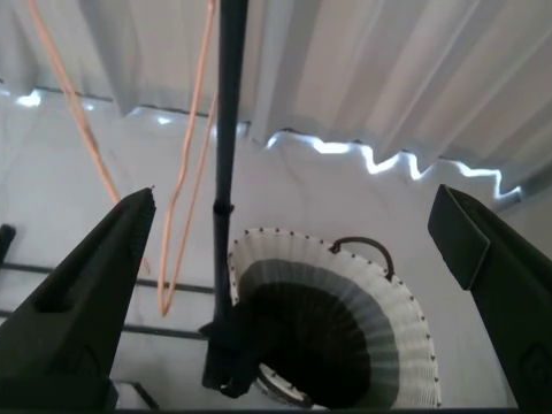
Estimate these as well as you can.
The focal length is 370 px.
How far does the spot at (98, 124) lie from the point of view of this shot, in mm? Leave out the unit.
1412
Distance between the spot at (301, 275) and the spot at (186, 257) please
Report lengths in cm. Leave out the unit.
43.1
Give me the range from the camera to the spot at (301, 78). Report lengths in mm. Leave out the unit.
1255
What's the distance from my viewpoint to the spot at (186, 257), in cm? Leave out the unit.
123.8
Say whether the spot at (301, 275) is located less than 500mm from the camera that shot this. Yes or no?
No.
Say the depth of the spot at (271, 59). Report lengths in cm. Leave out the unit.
111.9
